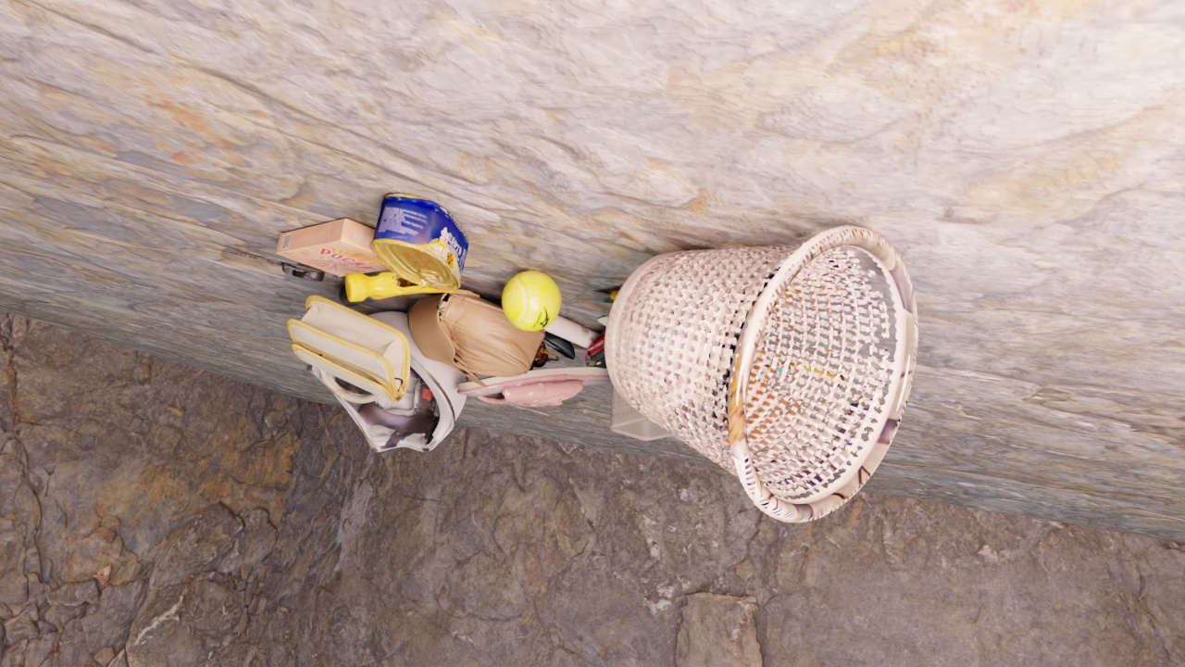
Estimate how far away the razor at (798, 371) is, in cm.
112.4
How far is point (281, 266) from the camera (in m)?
1.043
